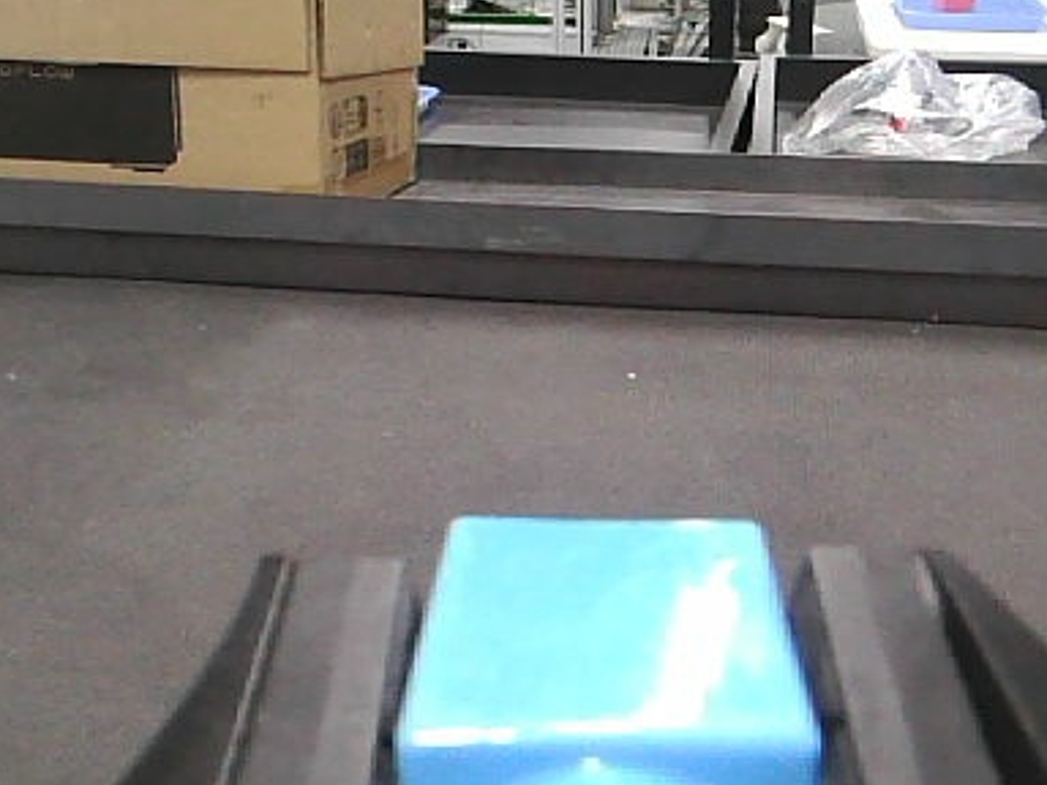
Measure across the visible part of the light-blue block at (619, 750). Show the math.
Physical size ≈ 2.8 cm
Edge pixels: (396, 750), (822, 750)
Size in the image = 822 - 396 = 426 px
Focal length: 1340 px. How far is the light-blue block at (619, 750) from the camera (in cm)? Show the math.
Distance = focal length * physical size / size in the image = 1340 * 2.8 / 426 = 8.8 cm
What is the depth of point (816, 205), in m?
1.193
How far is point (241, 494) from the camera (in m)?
0.762
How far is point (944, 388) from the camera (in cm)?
88.5
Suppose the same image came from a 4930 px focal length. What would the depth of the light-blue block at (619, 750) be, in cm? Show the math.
Distance = focal length * physical size / size in the image = 4930 * 2.8 / 426 = 32.4 cm
